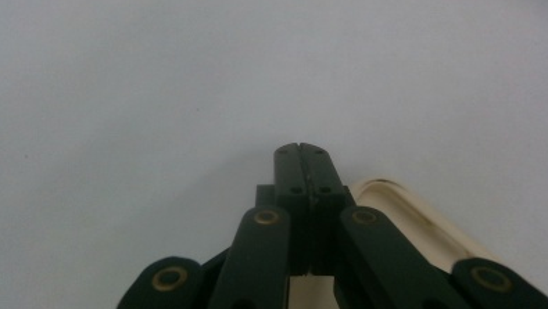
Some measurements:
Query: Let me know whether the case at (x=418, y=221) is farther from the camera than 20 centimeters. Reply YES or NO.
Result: NO
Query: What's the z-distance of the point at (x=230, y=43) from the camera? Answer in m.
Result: 0.129
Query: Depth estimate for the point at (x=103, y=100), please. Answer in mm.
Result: 115
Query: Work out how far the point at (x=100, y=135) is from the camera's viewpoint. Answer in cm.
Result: 11.0
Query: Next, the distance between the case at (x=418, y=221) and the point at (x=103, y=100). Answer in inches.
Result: 4.8
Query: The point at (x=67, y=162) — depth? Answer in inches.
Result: 4.2
